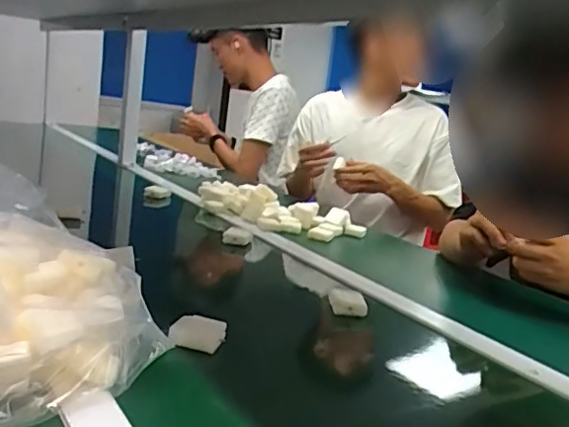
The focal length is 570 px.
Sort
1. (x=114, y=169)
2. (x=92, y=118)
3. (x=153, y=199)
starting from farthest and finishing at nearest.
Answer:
(x=92, y=118) > (x=114, y=169) > (x=153, y=199)

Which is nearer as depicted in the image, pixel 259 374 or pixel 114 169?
pixel 114 169

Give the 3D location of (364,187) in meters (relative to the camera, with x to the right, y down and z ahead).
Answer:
(0.183, -0.060, 1.314)

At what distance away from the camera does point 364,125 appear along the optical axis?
1.269 metres

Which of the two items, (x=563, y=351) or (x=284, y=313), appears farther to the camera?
(x=284, y=313)

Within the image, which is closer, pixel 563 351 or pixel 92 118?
pixel 563 351

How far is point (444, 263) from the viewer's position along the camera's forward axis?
0.995 metres

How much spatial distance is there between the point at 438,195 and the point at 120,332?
106.2 cm

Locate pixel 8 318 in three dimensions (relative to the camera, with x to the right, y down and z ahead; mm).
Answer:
(-189, 72, 391)

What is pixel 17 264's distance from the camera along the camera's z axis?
475 mm

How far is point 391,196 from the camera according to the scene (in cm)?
132.7

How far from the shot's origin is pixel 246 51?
173.2 centimetres

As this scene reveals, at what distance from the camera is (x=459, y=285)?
980 mm

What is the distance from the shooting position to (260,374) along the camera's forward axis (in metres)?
1.779

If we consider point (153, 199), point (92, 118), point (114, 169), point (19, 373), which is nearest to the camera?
point (19, 373)

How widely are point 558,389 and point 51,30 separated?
6.648ft

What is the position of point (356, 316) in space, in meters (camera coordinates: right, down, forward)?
(0.087, 0.125, 0.695)

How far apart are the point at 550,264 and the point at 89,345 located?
600 millimetres

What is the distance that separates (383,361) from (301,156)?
2.165ft

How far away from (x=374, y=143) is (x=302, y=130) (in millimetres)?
212

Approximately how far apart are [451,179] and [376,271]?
45.8cm

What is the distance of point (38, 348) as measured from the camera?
40.8cm

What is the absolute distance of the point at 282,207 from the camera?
1.174 m
